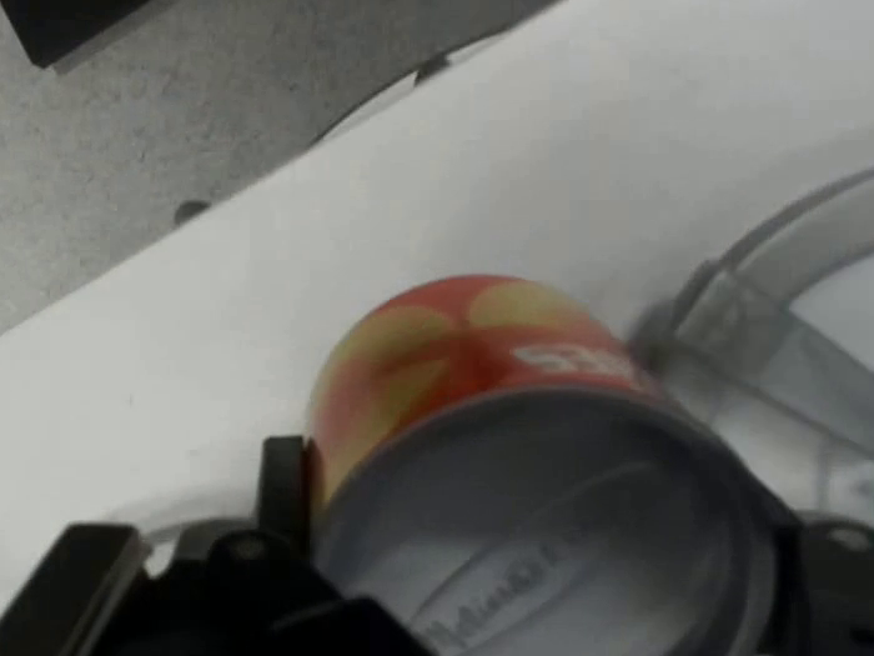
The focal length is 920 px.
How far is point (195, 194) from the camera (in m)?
0.67
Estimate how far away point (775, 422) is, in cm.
18.3
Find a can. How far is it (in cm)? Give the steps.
Pixel: (537, 512)
Opposite edges: (310, 479), (749, 479)
Size in pixels = 749 − 310 = 439 px
Actual size ≈ 6.4 cm
Distance = focal length × actual size / size in pixels = 920 × 6.4 / 439 = 13.4 cm
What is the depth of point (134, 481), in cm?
22.3
